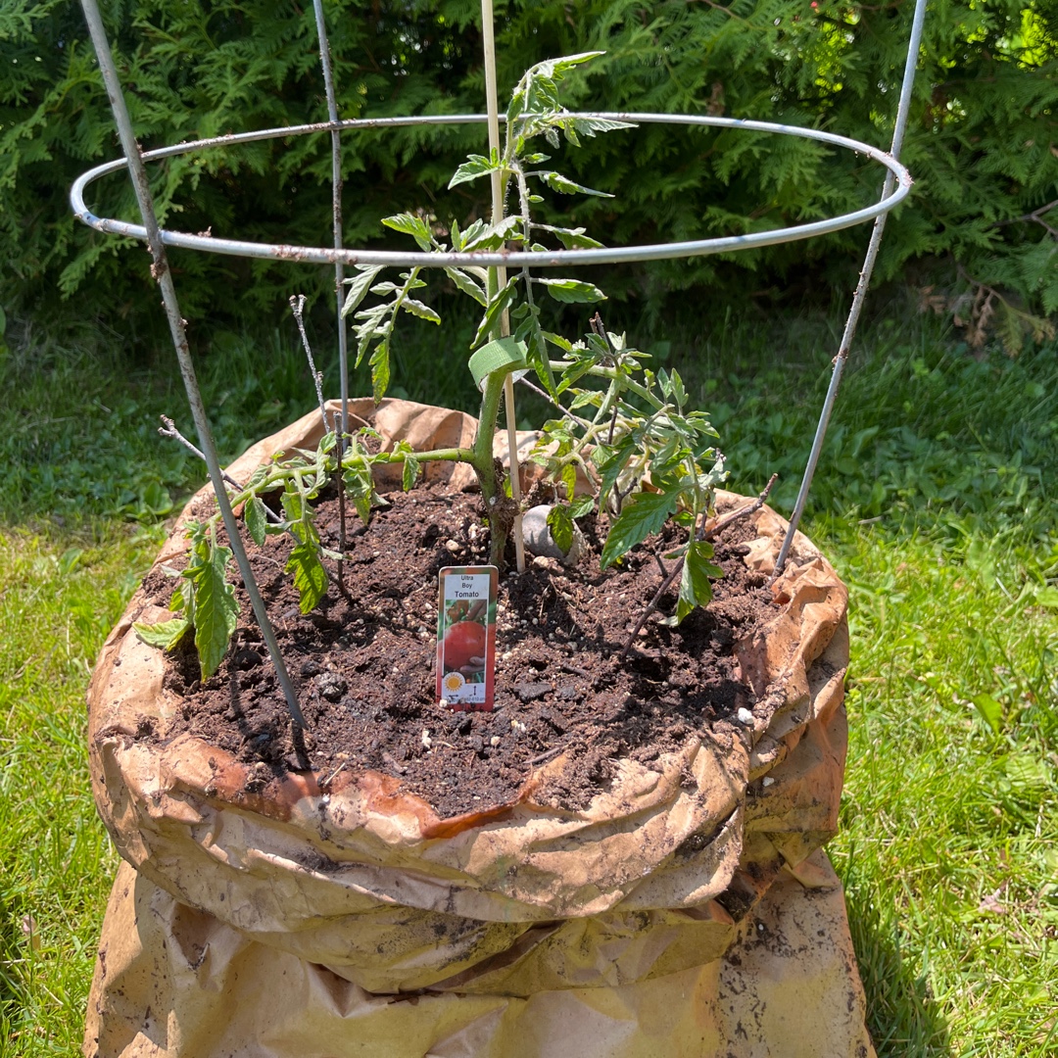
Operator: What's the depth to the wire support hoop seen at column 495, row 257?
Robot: 64 centimeters.
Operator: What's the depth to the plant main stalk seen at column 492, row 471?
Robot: 90 centimeters.
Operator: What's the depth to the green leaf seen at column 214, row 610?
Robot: 77 centimeters.
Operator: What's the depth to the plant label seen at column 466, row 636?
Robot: 83 centimeters.
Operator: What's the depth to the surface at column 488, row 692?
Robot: 84 centimeters.
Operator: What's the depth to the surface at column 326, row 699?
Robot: 83 centimeters.
